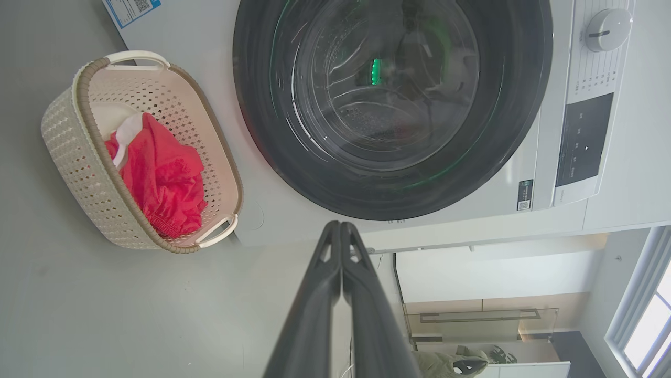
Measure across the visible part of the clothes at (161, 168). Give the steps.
Physical span ≈ 21.3 cm
Edge pixels: (132, 117), (197, 230)
Span in the image = √((197 - 132)² + (230 - 117)²) = 130 px
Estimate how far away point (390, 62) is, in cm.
39.6
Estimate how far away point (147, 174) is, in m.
0.361
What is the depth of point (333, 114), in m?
0.442
